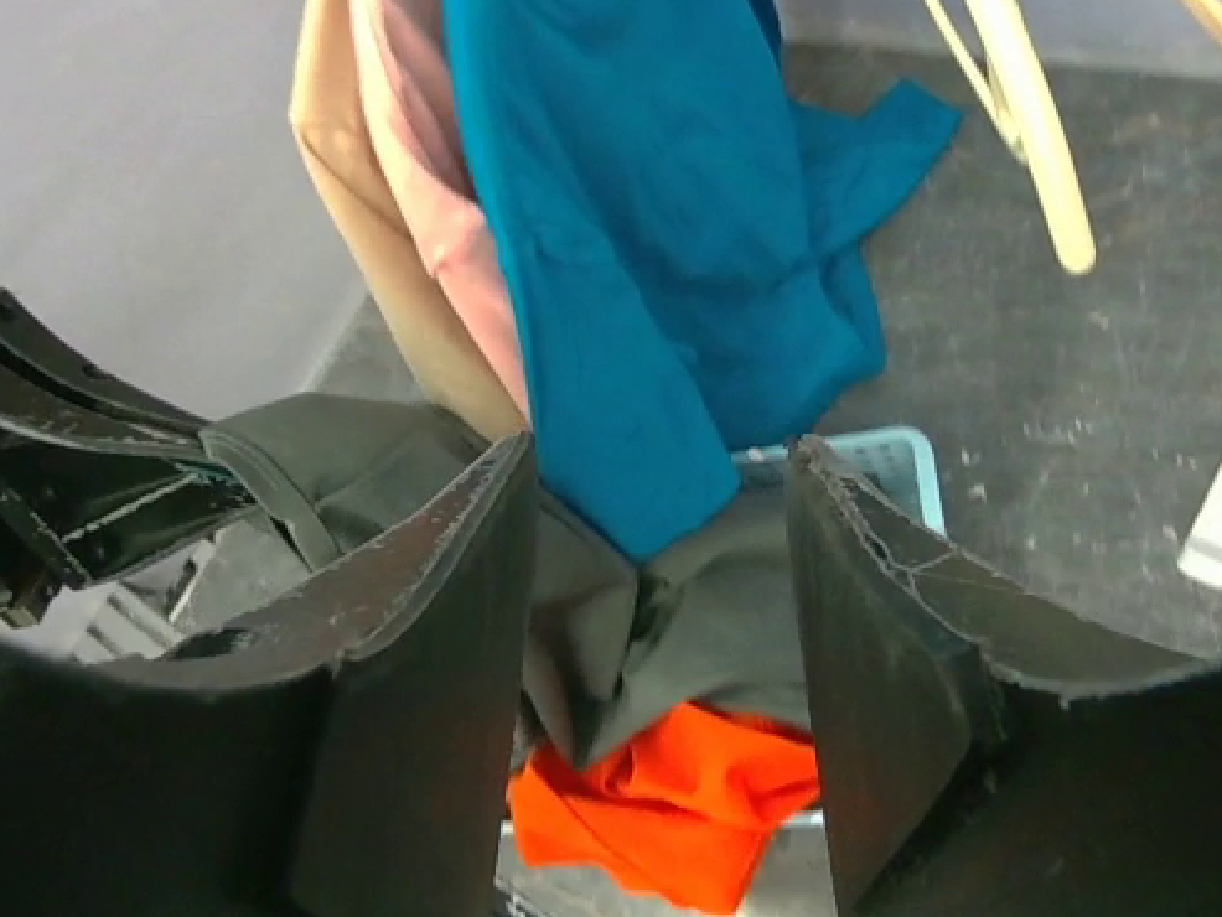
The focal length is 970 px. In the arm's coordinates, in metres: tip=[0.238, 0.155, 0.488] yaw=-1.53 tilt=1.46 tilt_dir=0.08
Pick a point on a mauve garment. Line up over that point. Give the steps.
Mauve garment: at (405, 80)
Spot straight below the gripper: (1017, 820)
Gap right in the picture ≈ -0.127 m
Gap up in the picture ≈ 0.205 m
Picture right, in the arm's axes = (cos(yaw), sin(yaw)) = (cos(-1.53), sin(-1.53)) = (0.041, -0.999)
Picture up, in the arm's axes = (-sin(yaw), cos(yaw)) = (0.999, 0.041)
Move = gap right × picture right + gap up × picture up = -0.127 × (0.041, -0.999) + 0.205 × (0.999, 0.041) = (0.200, 0.135) m
Target = tip + move = (0.238, 0.155) + (0.200, 0.135) = (0.438, 0.290) m
Length of the move = √(0.200² + 0.135²) = 0.241 m
Lined up already (within 0.02 m)? 0.241 ≥ 0.02, so no
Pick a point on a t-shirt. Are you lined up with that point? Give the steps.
T-shirt: at (680, 211)
Spot straight below the gripper: (1017, 820)
Gap right in the picture ≈ -0.100 m
Gap up in the picture ≈ 0.289 m
Picture right, in the arm's axes = (cos(yaw), sin(yaw)) = (cos(-1.53), sin(-1.53)) = (0.041, -0.999)
Picture up, in the arm's axes = (-sin(yaw), cos(yaw)) = (0.999, 0.041)
Move = gap right × picture right + gap up × picture up = -0.100 × (0.041, -0.999) + 0.289 × (0.999, 0.041) = (0.285, 0.112) m
Target = tip + move = (0.238, 0.155) + (0.285, 0.112) = (0.523, 0.267) m
Length of the move = √(0.285² + 0.112²) = 0.306 m
Lined up (within 0.02 m)? 0.306 ≥ 0.02, so no
